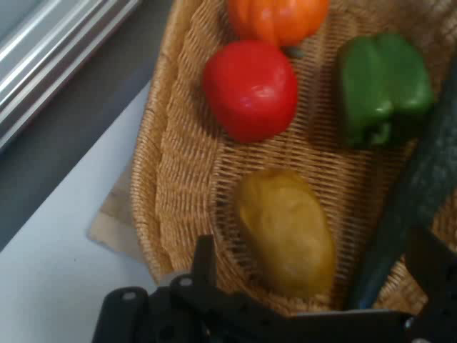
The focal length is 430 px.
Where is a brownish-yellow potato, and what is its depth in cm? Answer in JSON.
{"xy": [285, 231], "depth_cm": 27.9}
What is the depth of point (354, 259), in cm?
32.6
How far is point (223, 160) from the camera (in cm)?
35.8
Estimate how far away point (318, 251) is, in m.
0.277
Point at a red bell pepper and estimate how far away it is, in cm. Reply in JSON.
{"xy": [250, 88], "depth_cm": 31.2}
